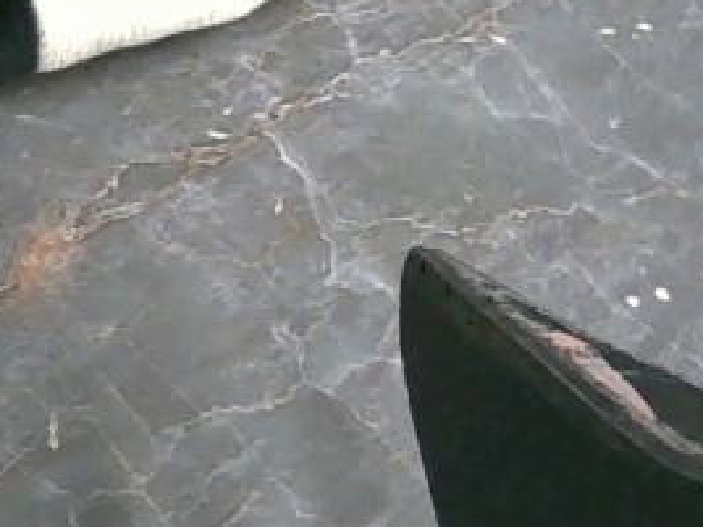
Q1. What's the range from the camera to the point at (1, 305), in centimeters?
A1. Measured from the camera, the point at (1, 305) is 22.2 centimeters away.

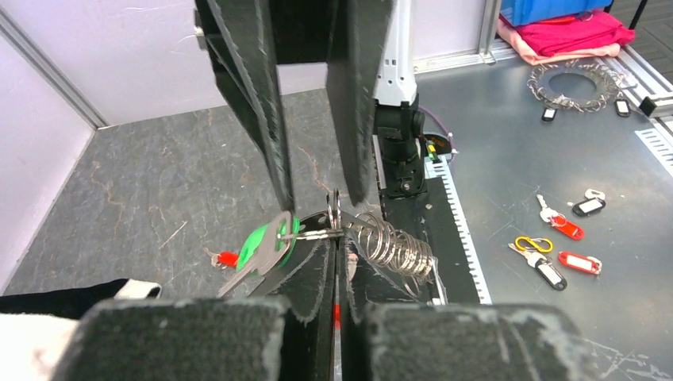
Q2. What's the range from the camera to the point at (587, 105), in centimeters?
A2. Measured from the camera, the point at (587, 105) is 65.6 centimeters away.

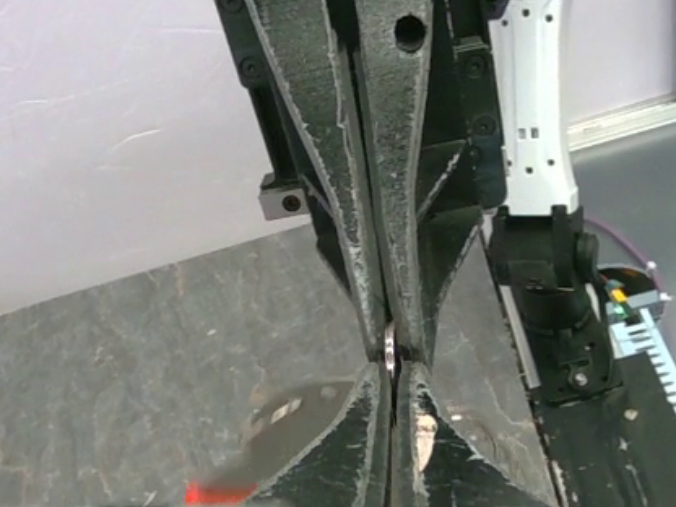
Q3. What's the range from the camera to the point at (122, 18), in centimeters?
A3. Measured from the camera, the point at (122, 18) is 78.4 centimeters away.

